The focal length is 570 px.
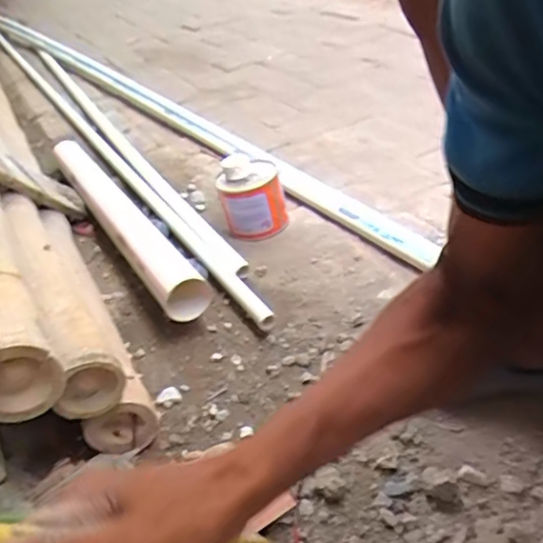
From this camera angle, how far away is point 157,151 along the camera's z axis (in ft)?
4.078

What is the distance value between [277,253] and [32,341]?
469 millimetres

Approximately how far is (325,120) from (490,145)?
100.5cm

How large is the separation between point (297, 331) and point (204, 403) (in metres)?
0.157

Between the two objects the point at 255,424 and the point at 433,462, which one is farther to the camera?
the point at 255,424

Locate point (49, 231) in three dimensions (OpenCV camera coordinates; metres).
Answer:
(-0.325, -0.059, 0.840)

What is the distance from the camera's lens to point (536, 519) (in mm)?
499

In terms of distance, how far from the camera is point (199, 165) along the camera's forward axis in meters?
1.138

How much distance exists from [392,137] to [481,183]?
85.4 cm

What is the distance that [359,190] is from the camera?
1.002 metres

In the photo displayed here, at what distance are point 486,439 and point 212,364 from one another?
0.313 metres

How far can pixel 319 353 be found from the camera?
68.7cm

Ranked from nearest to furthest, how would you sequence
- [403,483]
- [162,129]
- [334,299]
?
[403,483] < [334,299] < [162,129]

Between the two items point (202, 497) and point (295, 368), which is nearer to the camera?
point (202, 497)

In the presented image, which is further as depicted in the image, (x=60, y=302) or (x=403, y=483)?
(x=60, y=302)

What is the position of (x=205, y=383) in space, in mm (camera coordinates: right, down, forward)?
(-77, 130, 667)

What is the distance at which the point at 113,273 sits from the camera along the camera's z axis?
90.4 cm

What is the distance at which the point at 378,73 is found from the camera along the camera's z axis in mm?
1476

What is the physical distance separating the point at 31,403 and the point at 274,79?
128.1 cm

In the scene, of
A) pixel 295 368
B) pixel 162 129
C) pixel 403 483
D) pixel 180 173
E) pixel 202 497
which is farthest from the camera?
pixel 162 129

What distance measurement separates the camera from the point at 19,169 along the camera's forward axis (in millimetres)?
856

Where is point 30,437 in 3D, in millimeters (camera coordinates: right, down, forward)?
(-248, 171, 590)

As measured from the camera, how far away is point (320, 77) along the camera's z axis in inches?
61.10
